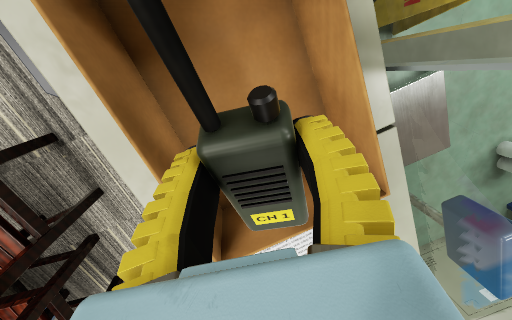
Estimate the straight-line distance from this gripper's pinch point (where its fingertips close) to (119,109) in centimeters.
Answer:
12.7

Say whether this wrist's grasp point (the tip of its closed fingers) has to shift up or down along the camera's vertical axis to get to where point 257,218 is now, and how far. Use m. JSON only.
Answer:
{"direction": "down", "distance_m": 0.046}

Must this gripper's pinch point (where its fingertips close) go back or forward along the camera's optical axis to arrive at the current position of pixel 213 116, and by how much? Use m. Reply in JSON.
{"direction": "back", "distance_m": 0.030}

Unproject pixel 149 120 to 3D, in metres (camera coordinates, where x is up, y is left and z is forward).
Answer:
(0.041, 0.109, 0.234)

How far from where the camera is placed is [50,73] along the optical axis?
257mm

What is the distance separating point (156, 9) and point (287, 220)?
0.487ft

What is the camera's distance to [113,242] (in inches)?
53.08

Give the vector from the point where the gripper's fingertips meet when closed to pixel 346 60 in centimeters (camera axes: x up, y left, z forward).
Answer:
(8.4, -8.0, 5.8)

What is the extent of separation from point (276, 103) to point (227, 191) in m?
0.063

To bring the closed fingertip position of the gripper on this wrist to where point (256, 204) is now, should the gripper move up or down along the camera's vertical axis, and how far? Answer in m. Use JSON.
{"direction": "down", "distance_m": 0.032}

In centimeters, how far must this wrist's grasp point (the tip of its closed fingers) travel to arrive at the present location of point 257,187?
2.0

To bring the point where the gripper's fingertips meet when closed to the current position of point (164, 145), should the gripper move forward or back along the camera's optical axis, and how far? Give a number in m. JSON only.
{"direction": "forward", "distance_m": 0.102}

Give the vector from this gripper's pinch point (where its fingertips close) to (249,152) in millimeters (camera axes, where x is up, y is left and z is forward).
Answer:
(1, 2, -29)

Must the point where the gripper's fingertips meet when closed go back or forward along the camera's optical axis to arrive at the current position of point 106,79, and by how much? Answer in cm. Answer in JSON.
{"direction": "forward", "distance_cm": 4.8}

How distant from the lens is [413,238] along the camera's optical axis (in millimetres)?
416

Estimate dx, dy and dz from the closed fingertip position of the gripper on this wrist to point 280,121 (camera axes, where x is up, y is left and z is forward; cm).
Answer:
(1.6, -1.3, -3.1)

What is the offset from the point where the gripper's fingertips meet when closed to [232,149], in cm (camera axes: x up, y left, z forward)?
(0.2, 1.0, -3.0)

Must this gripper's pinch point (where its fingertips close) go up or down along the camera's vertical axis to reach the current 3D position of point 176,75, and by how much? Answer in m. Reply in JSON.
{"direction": "up", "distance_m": 0.031}

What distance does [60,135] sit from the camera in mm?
1100

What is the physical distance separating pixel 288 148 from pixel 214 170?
4.1 centimetres
